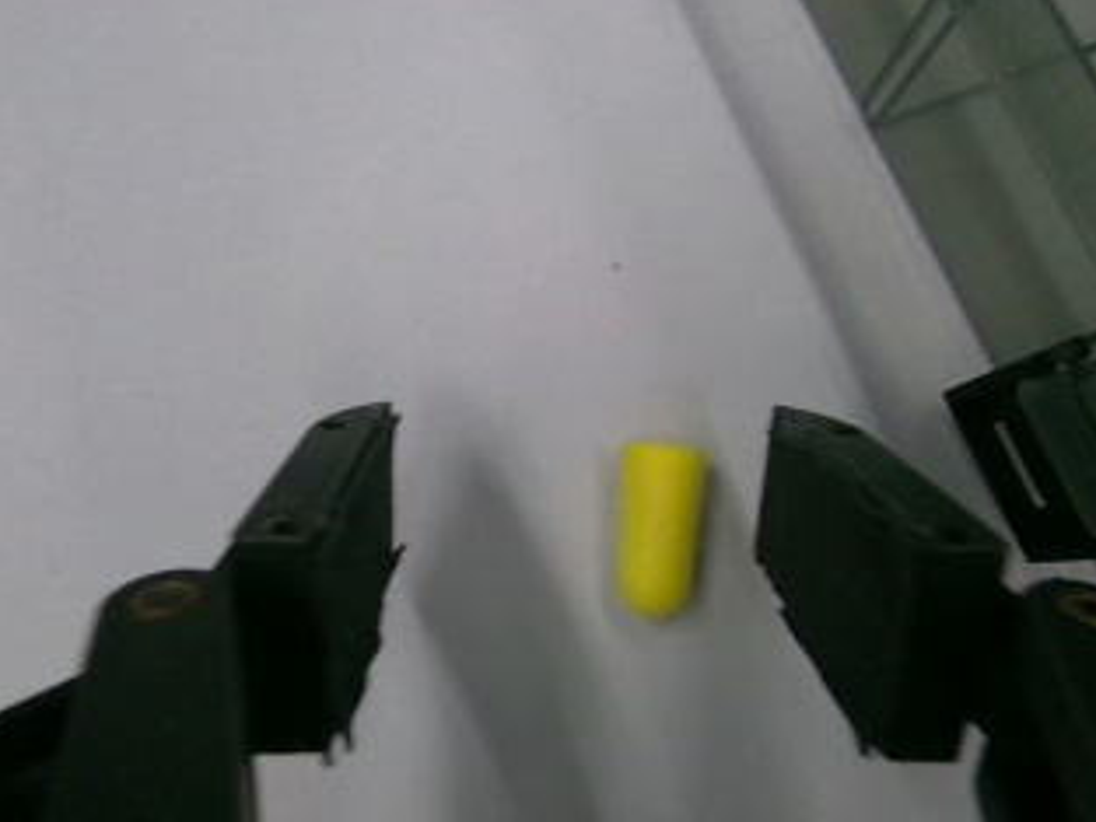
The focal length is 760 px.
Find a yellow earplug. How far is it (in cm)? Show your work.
Location: (660, 473)
Opposite edges: (658, 617), (664, 446)
Size in the image = √((664 - 658)² + (617 - 446)²) = 171 px
Real size ≈ 2.4 cm
Depth = focal length × real size / size in the image = 760 × 2.4 / 171 = 10.7 cm
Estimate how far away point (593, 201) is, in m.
0.127
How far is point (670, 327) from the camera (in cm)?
12.2
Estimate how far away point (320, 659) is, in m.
0.063
